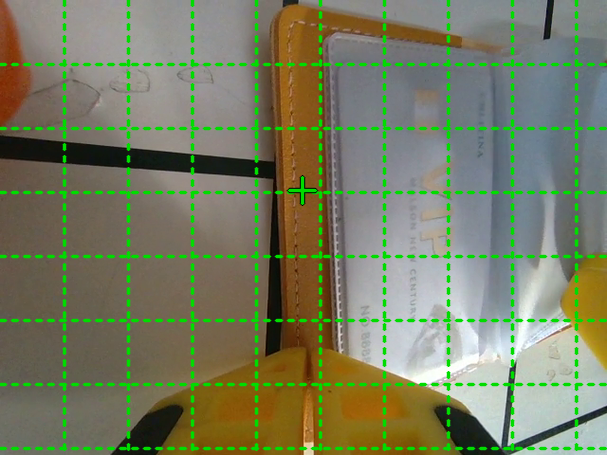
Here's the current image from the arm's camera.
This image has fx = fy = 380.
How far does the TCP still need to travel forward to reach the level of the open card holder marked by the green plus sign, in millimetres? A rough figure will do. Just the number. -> 11
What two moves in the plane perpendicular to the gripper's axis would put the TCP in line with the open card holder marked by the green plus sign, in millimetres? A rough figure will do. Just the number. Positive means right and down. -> [-1, -43]
